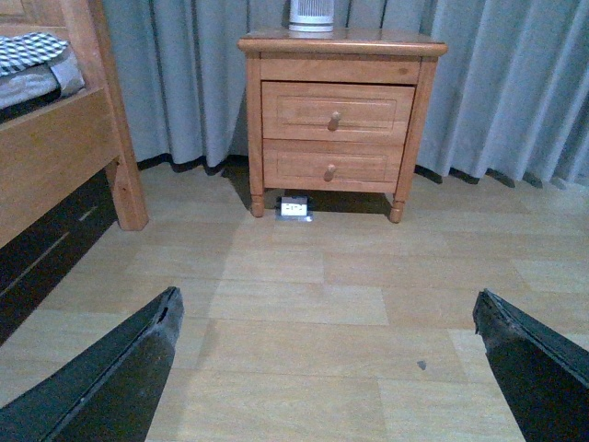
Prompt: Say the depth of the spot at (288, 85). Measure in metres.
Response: 0.879 m

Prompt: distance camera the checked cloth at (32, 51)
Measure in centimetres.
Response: 66.5 cm

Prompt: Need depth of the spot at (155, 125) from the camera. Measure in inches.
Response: 49.8 in

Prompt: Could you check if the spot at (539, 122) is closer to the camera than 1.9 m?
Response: yes

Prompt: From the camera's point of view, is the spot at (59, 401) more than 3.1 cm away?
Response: yes

